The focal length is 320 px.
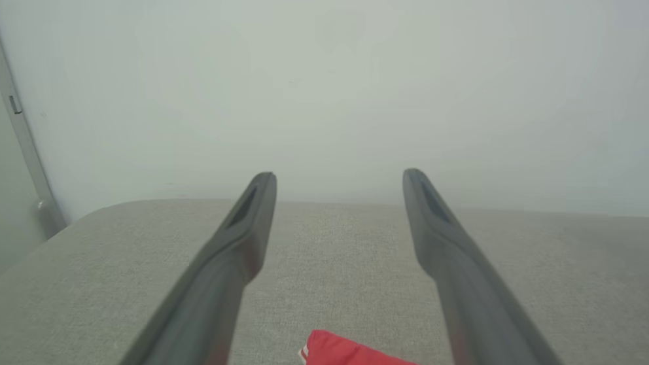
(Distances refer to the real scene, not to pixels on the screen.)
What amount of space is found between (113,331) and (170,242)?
13.5 cm

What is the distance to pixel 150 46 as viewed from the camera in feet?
1.99

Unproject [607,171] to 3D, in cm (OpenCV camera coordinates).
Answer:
(62.0, -2.2, 63.8)

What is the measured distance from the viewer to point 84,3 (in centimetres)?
58.0

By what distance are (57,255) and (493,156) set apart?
73.3 cm

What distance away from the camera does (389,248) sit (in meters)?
0.41

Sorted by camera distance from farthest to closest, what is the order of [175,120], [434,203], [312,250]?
[175,120], [312,250], [434,203]

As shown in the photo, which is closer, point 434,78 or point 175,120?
point 434,78

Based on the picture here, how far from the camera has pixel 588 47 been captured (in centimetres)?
53.7

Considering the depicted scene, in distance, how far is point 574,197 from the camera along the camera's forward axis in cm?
67.3

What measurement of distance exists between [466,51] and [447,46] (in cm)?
3.7

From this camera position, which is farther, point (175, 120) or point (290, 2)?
point (175, 120)

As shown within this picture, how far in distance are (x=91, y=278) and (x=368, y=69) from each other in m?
0.51

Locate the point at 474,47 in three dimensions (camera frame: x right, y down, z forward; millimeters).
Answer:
(279, -252, 555)

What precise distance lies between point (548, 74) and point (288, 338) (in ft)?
2.09

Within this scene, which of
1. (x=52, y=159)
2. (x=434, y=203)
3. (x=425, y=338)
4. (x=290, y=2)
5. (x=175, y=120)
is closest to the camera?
(x=434, y=203)

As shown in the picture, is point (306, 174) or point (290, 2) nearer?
point (290, 2)

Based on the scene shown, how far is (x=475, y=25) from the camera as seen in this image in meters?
0.54

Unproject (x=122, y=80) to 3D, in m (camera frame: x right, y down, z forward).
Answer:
(-0.395, -0.200, 0.644)

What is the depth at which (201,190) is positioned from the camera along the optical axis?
744 mm

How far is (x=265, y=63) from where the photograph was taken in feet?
1.98

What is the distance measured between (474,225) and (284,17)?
0.47 metres

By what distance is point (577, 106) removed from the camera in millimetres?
587
